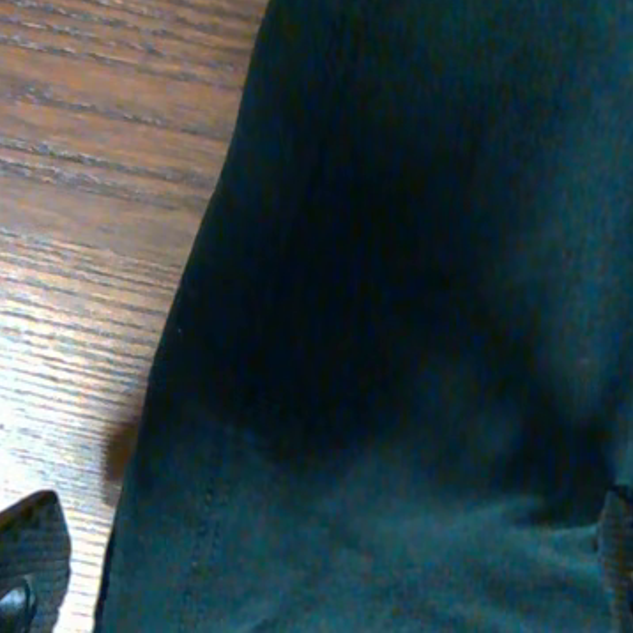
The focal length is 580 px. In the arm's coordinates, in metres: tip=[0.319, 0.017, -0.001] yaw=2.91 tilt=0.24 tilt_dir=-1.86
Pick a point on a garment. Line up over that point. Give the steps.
Garment: pixel (538, 297)
Going straight down, the gripper lands at: (331, 494)
Offset right in the image ≈ 0.035 m
Offset up in the image ≈ 0.036 m
Image right, in the arm's axes = (cos(yaw), sin(yaw)) = (cos(2.91), sin(2.91)) = (-0.973, 0.230)
Image up, in the arm's axes = (-sin(yaw), cos(yaw)) = (-0.230, -0.973)
Move = offset right × image right + offset up × image up = 0.035 × (-0.973, 0.230) + 0.036 × (-0.230, -0.973) = (-0.042, -0.027) m
Goal = tip + move = (0.319, 0.017) + (-0.042, -0.027) = (0.277, -0.010) m
Length of the move = √((-0.042)² + (-0.027)²) = 0.050 m
Lined up before moving (within 0.02 m)? 0.050 ≥ 0.02, so no
